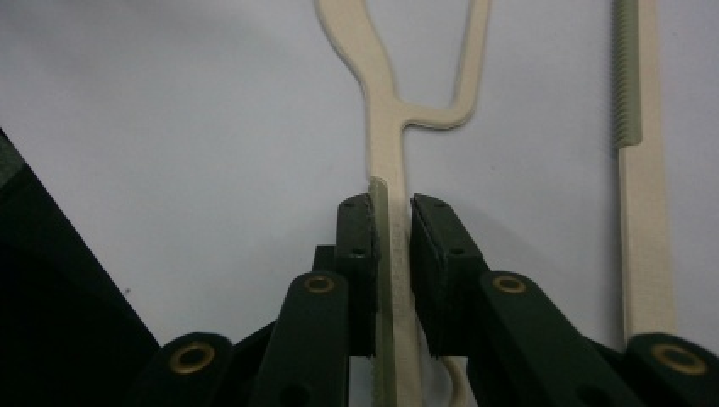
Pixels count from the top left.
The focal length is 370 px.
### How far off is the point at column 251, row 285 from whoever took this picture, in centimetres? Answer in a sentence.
Along the camera's viewing axis, the point at column 251, row 285 is 9.3 centimetres out.

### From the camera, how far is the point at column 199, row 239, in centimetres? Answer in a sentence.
From the lens, the point at column 199, row 239 is about 9.8 centimetres away.

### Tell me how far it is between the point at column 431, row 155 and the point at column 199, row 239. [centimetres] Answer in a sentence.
Going straight from the point at column 431, row 155 to the point at column 199, row 239 covers 6.7 centimetres.

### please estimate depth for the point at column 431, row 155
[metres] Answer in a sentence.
Relative to the camera, the point at column 431, row 155 sits at a depth of 0.103 metres.

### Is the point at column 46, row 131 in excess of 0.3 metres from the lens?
No

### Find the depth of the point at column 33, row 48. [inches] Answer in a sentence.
The range from the camera to the point at column 33, row 48 is 5.2 inches.

